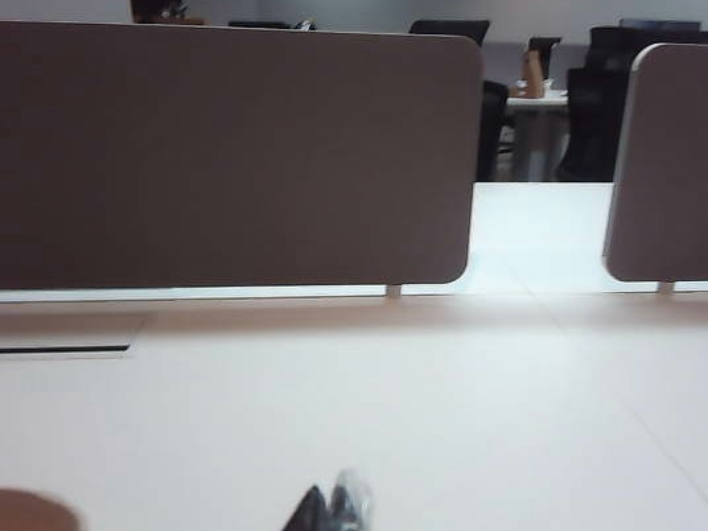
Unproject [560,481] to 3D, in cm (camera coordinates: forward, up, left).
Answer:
(49.7, -18.1, -17.3)

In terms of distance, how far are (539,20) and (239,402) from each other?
4085 millimetres

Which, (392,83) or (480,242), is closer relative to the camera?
(392,83)

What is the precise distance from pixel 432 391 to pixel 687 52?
1.759 feet

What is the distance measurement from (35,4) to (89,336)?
3.447ft

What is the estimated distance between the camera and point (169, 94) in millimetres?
704

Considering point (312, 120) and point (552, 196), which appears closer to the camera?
point (312, 120)

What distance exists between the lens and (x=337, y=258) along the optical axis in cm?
79.6

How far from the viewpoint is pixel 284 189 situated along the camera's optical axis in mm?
755

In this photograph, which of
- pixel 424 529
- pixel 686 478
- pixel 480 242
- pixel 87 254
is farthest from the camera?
pixel 480 242

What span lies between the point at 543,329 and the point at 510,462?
0.280m

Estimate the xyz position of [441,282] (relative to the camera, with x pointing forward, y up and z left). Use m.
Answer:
(0.823, -0.023, -0.121)

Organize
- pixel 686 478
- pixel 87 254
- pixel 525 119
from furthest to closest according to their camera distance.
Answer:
1. pixel 525 119
2. pixel 87 254
3. pixel 686 478

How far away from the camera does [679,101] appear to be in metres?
0.757

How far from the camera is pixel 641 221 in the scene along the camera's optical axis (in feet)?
2.684

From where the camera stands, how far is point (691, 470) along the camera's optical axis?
20.06 inches

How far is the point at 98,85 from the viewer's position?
697mm

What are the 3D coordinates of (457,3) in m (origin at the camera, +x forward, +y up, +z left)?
(3.967, 1.742, -0.689)

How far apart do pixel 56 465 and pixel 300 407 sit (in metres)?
0.210

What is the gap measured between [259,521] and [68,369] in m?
0.320

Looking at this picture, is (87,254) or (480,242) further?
(480,242)

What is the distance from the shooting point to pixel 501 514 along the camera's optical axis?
46.1 centimetres

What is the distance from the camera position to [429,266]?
2.658ft
